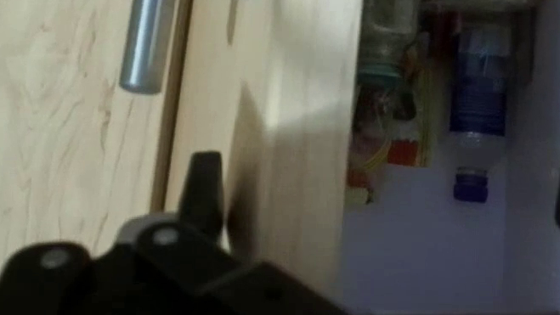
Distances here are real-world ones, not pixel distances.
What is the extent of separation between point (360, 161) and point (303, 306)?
48.2 centimetres

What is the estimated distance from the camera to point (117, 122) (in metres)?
0.374

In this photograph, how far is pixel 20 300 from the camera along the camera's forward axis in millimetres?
97

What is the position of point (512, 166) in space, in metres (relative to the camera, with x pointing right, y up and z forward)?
(0.206, -0.008, 0.552)

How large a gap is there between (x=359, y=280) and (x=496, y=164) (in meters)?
0.167

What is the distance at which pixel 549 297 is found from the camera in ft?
1.328

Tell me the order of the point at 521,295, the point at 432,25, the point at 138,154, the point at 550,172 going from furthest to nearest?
the point at 432,25, the point at 521,295, the point at 550,172, the point at 138,154

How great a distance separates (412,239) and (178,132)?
0.297 meters

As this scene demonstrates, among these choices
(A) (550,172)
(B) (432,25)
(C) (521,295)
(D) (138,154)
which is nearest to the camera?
(D) (138,154)

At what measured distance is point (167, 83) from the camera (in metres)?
0.376

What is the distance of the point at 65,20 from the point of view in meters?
0.390

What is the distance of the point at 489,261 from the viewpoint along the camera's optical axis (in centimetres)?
56.9

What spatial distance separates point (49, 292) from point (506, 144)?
1.771ft

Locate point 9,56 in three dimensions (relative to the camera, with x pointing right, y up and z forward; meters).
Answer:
(-0.173, 0.065, 0.395)

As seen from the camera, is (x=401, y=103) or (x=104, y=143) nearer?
(x=104, y=143)

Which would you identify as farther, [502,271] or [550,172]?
[502,271]

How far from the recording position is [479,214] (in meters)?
0.577

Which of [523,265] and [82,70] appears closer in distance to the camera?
[82,70]

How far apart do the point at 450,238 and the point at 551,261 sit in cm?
17.5

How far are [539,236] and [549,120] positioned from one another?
81 millimetres

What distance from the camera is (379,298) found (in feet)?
1.923

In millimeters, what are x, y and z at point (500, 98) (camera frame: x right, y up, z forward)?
(198, 53, 557)

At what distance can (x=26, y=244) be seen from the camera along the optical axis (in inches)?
14.82
